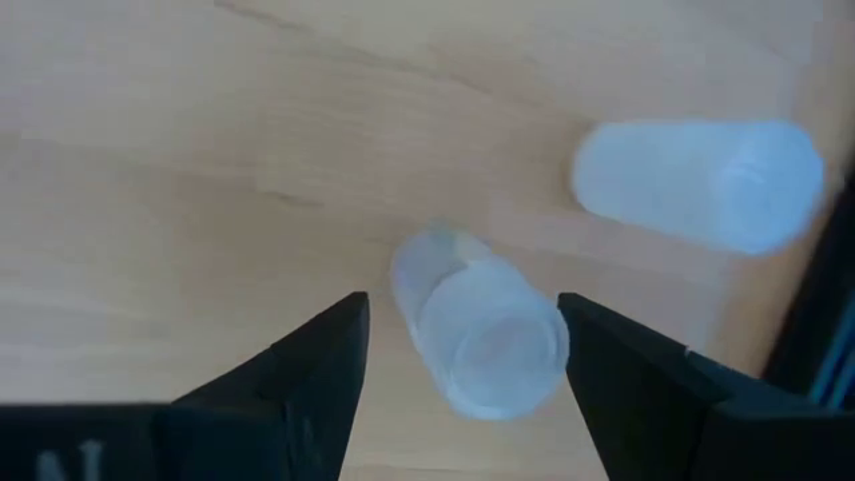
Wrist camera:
Q: The small bottle at (500, 388) — depth? Answer in cm. A rough figure will do. Tell me briefly.
A: 9 cm, roughly.
